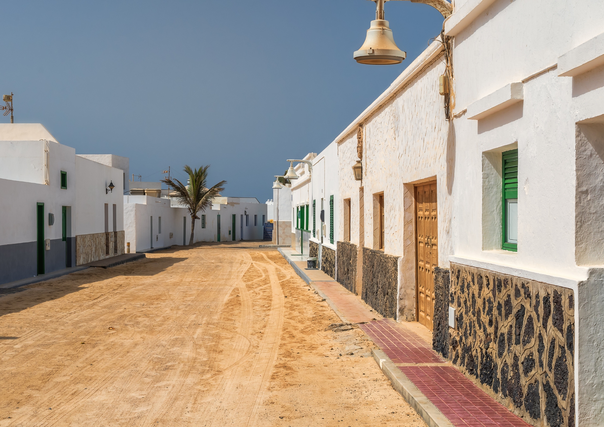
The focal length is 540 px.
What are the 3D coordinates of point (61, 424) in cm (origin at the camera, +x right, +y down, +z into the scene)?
(-219, 192, 492)

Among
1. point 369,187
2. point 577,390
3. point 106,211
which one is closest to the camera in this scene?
point 577,390

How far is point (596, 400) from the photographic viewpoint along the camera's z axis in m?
3.74

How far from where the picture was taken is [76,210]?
2014 centimetres

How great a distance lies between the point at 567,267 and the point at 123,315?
28.8 ft

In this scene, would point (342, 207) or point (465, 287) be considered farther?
point (342, 207)

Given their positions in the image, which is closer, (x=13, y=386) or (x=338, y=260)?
(x=13, y=386)

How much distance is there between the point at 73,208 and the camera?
64.7 ft

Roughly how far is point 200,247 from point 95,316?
1006 inches

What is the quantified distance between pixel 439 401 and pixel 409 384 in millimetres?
579

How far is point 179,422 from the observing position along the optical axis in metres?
4.96

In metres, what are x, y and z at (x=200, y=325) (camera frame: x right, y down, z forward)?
(-1.80, 2.00, 9.59)

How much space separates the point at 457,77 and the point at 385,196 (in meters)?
4.06

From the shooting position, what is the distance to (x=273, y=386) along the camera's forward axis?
19.9 ft

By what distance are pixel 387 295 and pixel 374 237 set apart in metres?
2.04

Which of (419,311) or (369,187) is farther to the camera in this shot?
(369,187)

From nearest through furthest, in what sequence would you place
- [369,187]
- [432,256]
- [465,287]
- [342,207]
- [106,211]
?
[465,287], [432,256], [369,187], [342,207], [106,211]

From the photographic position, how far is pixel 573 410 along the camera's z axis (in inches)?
150

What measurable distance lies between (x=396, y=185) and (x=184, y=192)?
3150 centimetres

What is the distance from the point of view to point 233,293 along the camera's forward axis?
13.9 meters

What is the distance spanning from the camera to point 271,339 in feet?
28.0

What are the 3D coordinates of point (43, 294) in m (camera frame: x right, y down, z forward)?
(-6.43, 2.03, 13.46)

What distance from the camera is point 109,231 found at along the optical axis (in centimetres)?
2430
